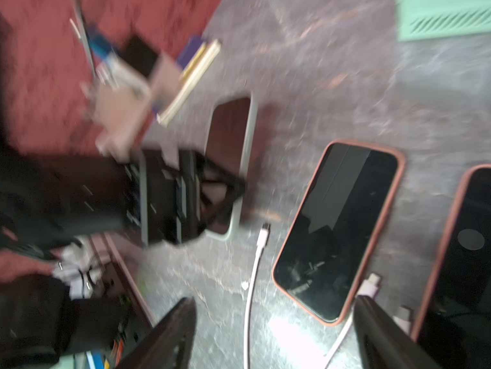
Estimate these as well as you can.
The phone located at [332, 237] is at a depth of 19.5 centimetres.
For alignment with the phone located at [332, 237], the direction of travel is right.
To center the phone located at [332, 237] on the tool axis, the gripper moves 5.3 centimetres to the right and 3.8 centimetres down.
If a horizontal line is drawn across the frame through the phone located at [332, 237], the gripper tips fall below it.
